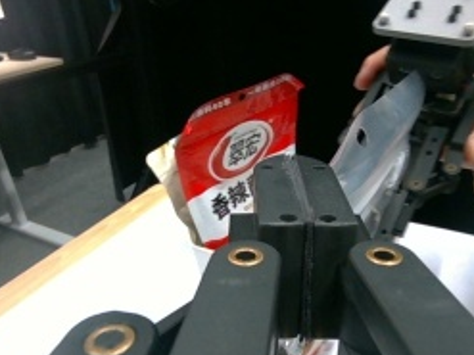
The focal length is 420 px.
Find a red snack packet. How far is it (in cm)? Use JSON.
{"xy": [240, 127], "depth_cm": 42.8}
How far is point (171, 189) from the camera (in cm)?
44.3
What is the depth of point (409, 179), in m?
0.243
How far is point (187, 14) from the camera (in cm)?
122.2
